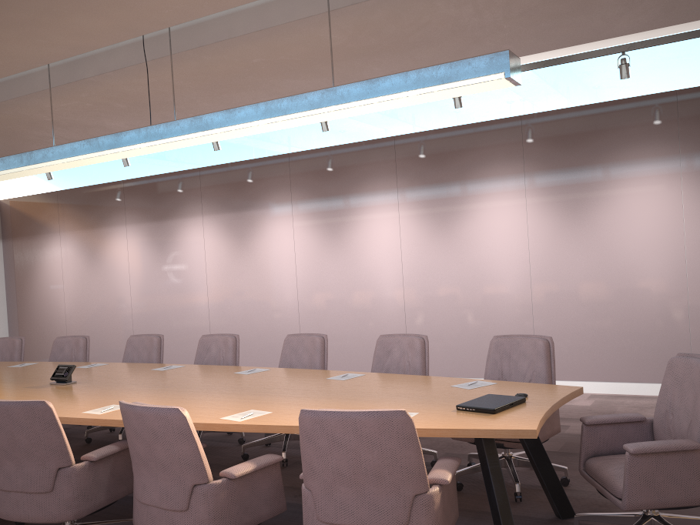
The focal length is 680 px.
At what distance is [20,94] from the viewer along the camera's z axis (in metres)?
5.78

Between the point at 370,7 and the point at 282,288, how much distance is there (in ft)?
17.7

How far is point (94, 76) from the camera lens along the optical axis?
5.34 meters

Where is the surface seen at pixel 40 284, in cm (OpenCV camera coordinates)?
(-524, 37, 1168)

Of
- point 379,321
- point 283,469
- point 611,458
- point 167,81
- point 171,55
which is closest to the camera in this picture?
point 611,458

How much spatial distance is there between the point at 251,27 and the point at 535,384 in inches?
115

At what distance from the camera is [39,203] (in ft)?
38.1

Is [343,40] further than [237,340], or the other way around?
[237,340]

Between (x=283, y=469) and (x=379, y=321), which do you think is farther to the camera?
(x=379, y=321)

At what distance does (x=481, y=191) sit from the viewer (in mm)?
7718

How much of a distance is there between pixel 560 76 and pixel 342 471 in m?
6.13

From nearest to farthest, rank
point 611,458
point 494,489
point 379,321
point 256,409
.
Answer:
point 494,489
point 611,458
point 256,409
point 379,321

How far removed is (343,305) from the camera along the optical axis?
28.5ft

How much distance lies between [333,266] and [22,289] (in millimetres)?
6324

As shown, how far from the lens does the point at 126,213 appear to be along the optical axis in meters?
10.6

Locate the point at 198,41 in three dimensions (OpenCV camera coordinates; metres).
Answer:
(-1.05, -1.54, 4.79)

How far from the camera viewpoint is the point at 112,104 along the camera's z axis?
20.4 feet

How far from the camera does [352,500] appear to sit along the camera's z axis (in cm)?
272

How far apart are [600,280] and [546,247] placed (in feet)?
2.17

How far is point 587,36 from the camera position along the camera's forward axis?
16.5 ft

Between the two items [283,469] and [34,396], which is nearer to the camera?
[34,396]

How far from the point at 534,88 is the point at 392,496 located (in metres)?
6.12

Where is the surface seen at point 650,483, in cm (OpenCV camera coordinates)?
(136, 101, 306)
